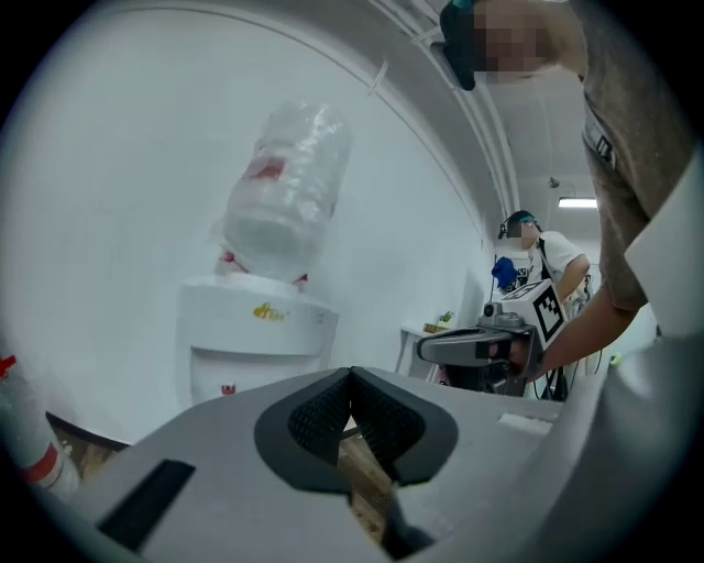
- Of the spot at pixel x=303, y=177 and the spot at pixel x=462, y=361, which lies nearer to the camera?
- The spot at pixel x=462, y=361.
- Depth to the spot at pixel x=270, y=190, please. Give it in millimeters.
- Roughly 289 mm.
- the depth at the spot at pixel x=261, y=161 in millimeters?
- Roughly 286 mm.
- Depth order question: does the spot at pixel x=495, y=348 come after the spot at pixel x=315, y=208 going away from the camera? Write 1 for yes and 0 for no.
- 0
